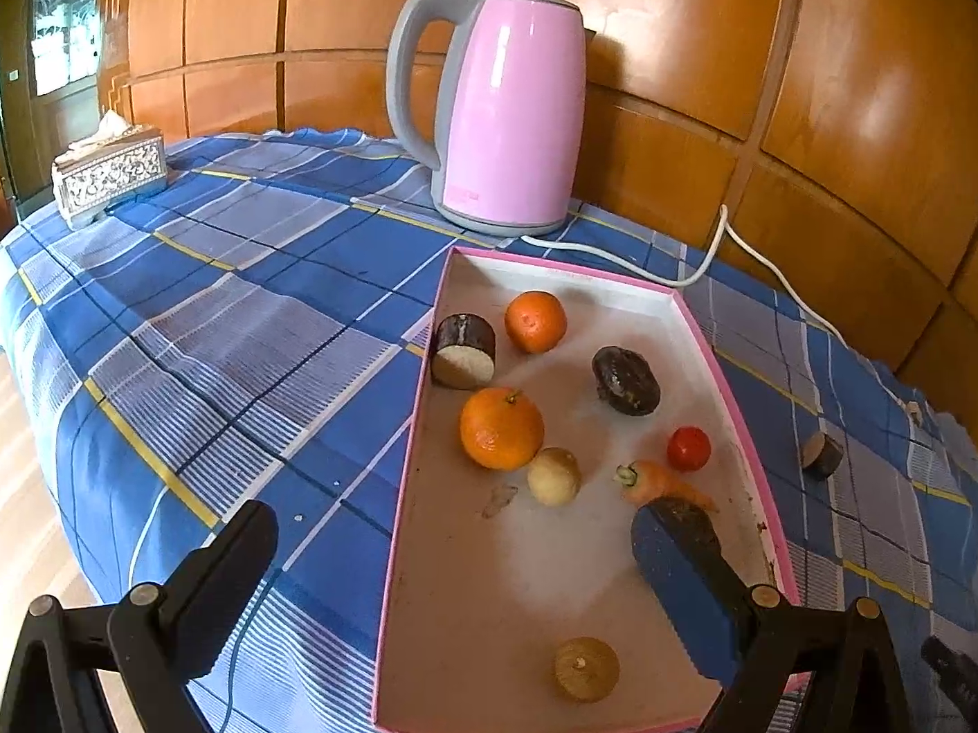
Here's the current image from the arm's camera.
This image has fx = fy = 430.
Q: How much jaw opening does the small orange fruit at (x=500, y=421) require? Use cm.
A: Approximately 3.8 centimeters.
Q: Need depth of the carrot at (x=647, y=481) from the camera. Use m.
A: Approximately 0.186 meters.
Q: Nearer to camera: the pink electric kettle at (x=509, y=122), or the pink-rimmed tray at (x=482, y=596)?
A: The pink-rimmed tray.
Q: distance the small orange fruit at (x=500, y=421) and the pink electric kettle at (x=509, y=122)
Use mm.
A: Approximately 270 millimeters.
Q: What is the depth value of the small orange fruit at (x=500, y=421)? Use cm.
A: Approximately 18.5 centimeters.
